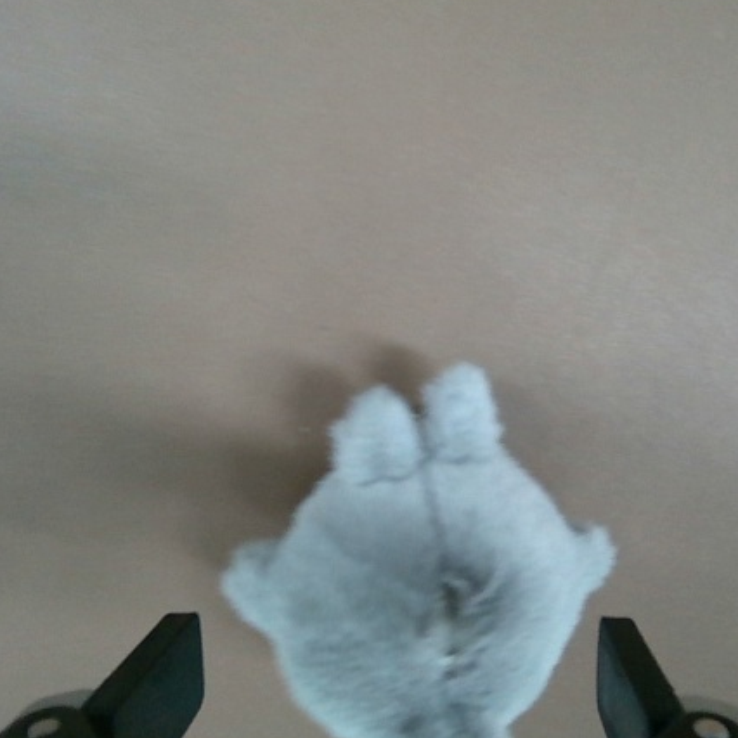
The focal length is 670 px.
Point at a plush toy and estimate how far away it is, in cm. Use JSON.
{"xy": [420, 596], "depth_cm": 17.2}
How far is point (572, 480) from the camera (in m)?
0.23
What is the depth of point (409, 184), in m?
0.20
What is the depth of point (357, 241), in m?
0.20
